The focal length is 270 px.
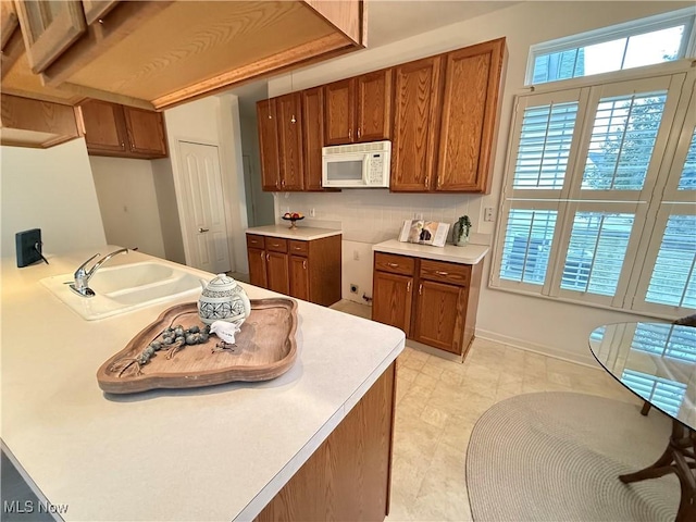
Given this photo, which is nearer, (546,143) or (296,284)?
(546,143)

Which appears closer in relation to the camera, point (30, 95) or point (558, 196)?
point (30, 95)

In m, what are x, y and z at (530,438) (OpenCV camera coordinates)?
(1.04, 1.02, 1.55)

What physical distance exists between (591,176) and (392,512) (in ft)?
8.04

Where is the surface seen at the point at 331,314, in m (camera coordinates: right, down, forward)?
(-0.06, 0.21, 1.04)

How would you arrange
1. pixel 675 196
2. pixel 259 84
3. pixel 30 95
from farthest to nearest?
pixel 259 84 > pixel 675 196 > pixel 30 95

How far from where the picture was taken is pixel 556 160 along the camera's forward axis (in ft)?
6.73

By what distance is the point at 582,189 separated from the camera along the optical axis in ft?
6.56

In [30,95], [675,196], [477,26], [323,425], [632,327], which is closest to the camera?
[323,425]

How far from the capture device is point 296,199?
3598mm

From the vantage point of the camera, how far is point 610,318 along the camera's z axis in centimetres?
204

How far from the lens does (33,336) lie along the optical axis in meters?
0.89

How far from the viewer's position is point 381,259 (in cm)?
240

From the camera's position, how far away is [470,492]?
1.29m

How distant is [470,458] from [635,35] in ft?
9.35

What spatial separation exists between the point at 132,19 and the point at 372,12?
231cm

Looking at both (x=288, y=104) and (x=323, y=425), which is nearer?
(x=323, y=425)

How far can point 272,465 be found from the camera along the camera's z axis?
0.46m

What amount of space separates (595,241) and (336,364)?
7.56ft

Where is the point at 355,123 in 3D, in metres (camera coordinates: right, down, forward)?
(0.07, -1.28, 2.53)

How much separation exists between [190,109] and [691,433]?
507cm

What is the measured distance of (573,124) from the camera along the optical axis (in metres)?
1.96

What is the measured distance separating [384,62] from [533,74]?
1.32m
